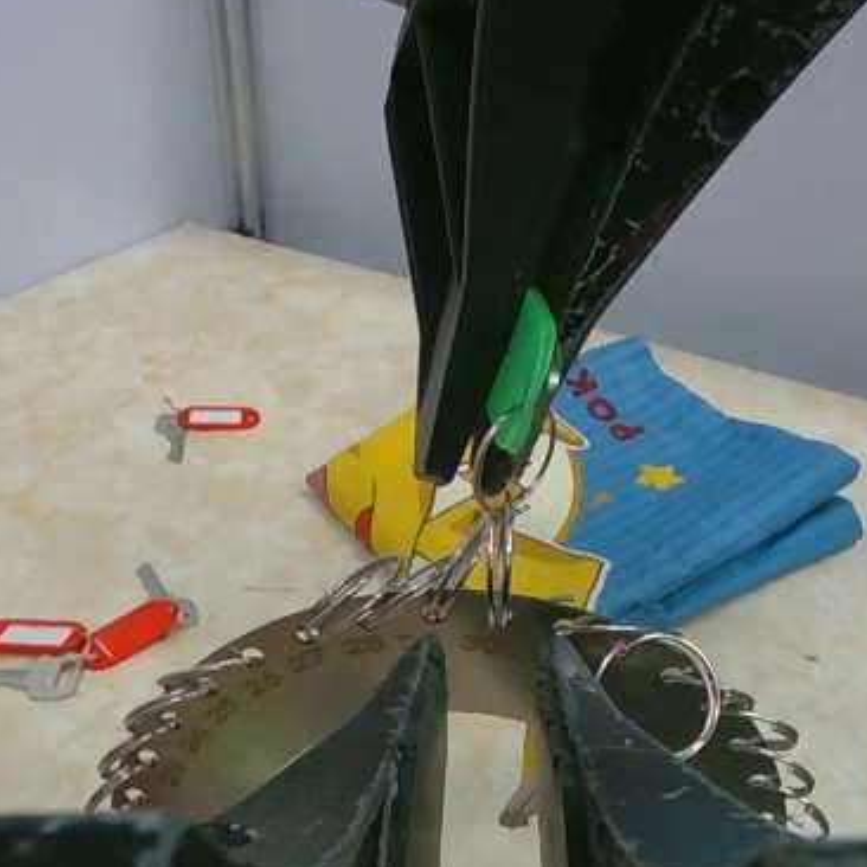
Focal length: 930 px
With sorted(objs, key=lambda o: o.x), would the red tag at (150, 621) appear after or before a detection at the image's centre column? Before
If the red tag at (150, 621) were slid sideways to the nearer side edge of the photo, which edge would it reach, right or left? Left
